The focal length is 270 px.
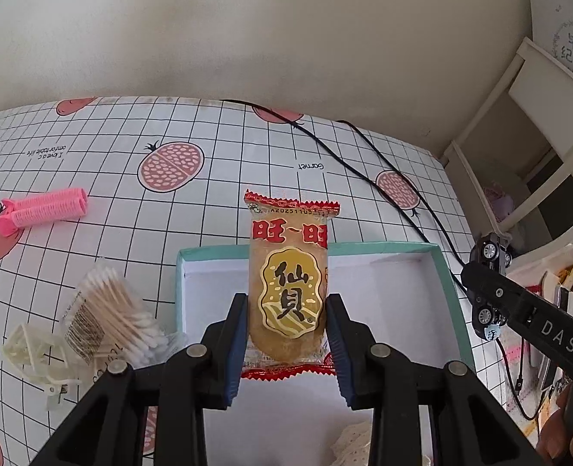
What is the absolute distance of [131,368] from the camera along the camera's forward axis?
0.063m

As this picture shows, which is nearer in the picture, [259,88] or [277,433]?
[277,433]

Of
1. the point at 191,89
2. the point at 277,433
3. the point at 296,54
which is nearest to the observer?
the point at 277,433

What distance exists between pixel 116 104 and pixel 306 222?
308mm

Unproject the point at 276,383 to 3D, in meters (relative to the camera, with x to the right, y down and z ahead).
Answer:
(-0.007, 0.103, 0.161)

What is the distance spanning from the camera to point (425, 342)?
20.2 cm

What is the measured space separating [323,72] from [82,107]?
352 millimetres

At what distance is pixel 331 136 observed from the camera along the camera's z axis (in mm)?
318

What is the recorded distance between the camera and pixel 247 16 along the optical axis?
265 mm

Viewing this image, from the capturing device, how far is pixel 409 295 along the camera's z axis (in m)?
0.222

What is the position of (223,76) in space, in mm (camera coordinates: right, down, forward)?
(-95, -238, 346)

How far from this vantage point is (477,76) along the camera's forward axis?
30.6 cm

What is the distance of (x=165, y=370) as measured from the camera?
0.063 m

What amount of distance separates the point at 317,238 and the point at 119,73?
1.380ft

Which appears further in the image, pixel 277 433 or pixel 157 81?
pixel 157 81

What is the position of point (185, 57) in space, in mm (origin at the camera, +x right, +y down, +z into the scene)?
(-149, -260, 308)

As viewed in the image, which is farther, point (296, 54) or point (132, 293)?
point (296, 54)

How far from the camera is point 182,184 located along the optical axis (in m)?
0.227

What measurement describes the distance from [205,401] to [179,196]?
19.2 centimetres

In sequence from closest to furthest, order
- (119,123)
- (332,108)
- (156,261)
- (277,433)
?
(277,433) → (156,261) → (119,123) → (332,108)

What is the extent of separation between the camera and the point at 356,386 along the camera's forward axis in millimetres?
65

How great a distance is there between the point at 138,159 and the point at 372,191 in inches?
9.96

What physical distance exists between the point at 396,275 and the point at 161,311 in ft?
0.663
